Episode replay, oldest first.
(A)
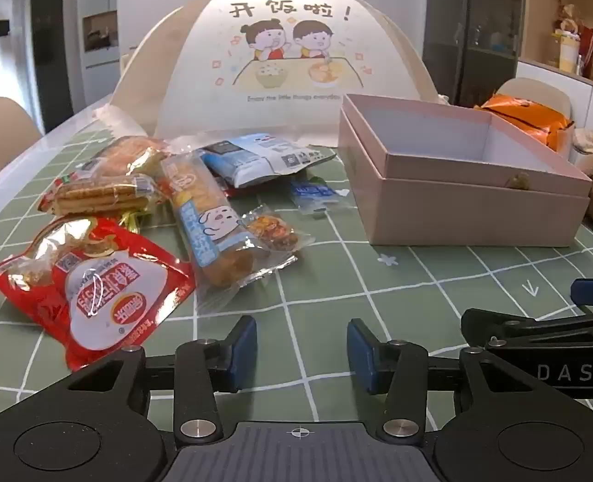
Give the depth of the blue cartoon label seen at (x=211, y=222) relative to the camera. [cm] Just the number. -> 20.0
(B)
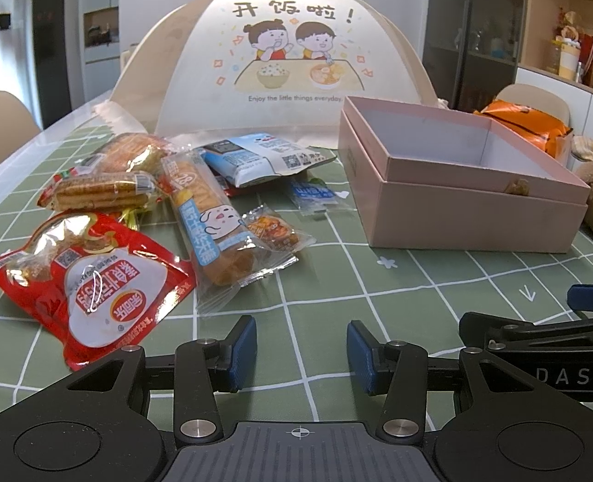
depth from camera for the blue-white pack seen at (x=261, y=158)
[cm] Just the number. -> 28.6
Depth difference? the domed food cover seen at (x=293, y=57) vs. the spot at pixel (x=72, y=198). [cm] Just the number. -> 19.2
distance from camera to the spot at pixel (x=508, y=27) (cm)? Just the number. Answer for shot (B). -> 112.8
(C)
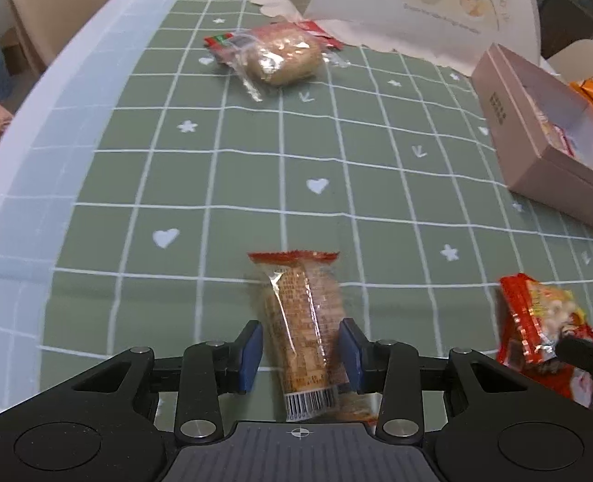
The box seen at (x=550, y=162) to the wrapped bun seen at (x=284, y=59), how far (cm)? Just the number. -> 25.2
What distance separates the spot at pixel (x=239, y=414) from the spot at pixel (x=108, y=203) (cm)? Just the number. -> 15.5
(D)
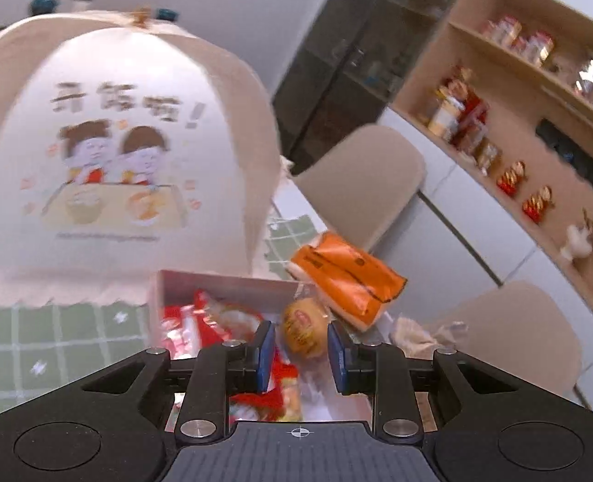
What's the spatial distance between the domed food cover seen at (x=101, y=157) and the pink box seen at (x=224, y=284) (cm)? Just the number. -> 19.6
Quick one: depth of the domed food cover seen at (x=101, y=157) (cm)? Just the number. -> 31.9
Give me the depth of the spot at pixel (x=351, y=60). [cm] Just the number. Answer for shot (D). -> 154.3
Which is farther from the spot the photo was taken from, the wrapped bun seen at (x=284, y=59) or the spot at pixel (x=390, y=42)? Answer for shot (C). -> spot at pixel (x=390, y=42)
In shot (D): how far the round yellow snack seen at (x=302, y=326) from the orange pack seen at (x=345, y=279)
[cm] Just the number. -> 14.1
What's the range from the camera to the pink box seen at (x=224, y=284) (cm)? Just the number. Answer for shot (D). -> 36.9
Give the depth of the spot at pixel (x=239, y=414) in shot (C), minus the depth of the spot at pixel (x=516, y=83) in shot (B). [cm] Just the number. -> -92.3
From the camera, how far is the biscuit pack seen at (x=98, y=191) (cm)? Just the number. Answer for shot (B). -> 22.1
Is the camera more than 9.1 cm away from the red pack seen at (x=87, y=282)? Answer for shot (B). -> yes
